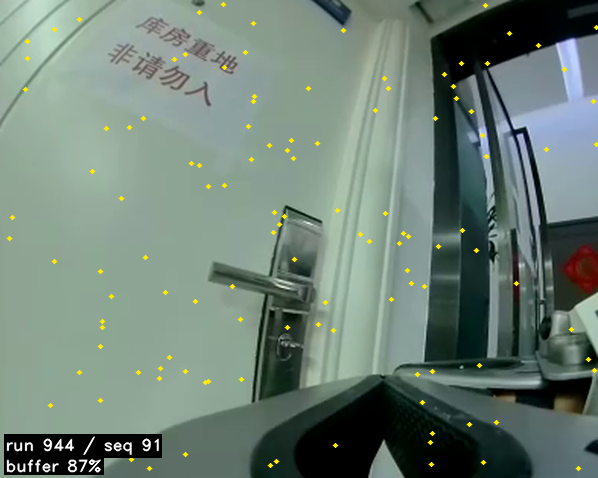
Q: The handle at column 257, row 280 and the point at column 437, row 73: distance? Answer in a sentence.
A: Taking depth into account, the handle at column 257, row 280 and the point at column 437, row 73 are 1176 mm apart.
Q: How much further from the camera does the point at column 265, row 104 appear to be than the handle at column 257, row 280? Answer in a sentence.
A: The distance from the camera to the point at column 265, row 104 minus the distance to the handle at column 257, row 280 comes out to 122 mm.
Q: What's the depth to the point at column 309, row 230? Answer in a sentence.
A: The z-distance from the camera to the point at column 309, row 230 is 388 mm.
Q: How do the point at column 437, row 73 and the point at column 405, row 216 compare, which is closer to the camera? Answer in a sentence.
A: Of the point at column 437, row 73 and the point at column 405, row 216, the shallower in depth is the point at column 405, row 216.
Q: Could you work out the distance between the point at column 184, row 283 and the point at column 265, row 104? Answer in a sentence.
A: A straight line from the point at column 184, row 283 to the point at column 265, row 104 would be 312 mm long.
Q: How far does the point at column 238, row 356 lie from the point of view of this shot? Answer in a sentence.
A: The point at column 238, row 356 has a depth from the camera of 297 mm.
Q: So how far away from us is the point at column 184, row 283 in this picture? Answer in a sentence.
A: Along the camera's viewing axis, the point at column 184, row 283 is 289 mm out.
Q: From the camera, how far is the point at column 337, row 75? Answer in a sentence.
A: The distance between the camera and the point at column 337, row 75 comes out to 501 mm.
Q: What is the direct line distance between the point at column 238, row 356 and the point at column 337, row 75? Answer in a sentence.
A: As the crow flies, the point at column 238, row 356 to the point at column 337, row 75 is 607 mm.
